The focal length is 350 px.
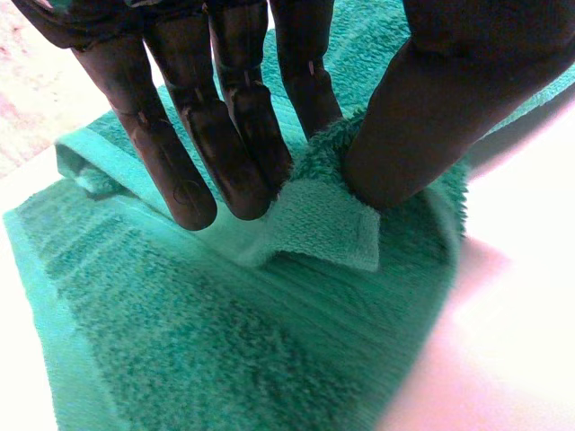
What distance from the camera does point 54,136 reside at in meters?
0.624

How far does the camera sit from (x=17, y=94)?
579 mm

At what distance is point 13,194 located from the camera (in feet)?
1.372

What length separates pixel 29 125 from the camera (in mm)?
596

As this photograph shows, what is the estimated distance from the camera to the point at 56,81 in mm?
614

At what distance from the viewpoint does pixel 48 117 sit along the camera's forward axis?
0.615m

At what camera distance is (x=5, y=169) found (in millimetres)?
582

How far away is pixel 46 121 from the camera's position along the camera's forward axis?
2.009 ft

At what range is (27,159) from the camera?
601 mm
